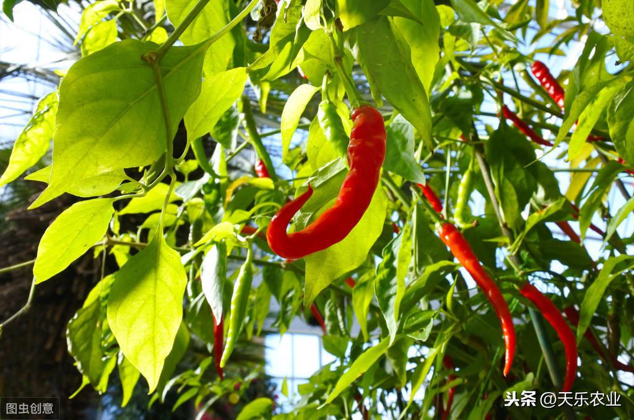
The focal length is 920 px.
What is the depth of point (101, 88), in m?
0.42
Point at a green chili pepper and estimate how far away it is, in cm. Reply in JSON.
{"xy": [238, 305], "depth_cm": 58.2}
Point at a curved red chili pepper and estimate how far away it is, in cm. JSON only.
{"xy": [346, 198], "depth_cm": 41.7}
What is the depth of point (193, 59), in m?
0.45
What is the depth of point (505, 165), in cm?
71.7
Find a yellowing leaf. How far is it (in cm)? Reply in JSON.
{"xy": [148, 307], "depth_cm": 48.3}
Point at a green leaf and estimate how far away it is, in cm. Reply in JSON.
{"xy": [119, 111], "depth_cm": 42.7}
